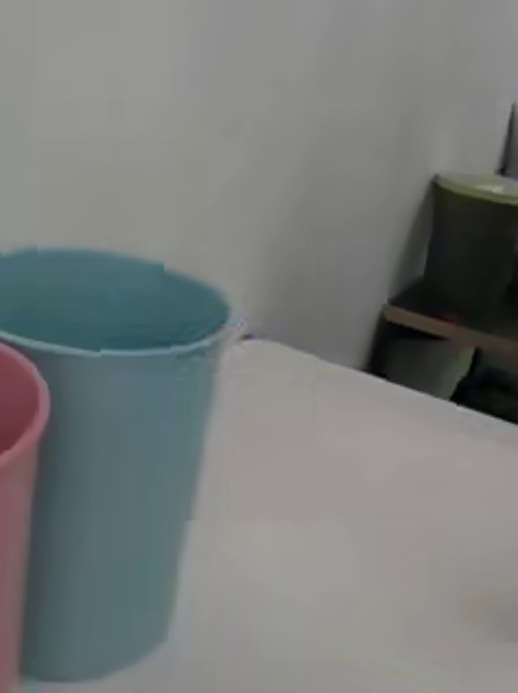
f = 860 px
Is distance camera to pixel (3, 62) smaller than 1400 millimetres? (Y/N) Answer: Y
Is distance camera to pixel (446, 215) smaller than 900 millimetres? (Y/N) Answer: N
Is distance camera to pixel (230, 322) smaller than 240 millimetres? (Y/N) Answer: N
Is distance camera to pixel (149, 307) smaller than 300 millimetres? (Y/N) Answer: N
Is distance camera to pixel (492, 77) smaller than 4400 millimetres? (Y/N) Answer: Y
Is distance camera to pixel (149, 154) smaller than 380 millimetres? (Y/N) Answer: N
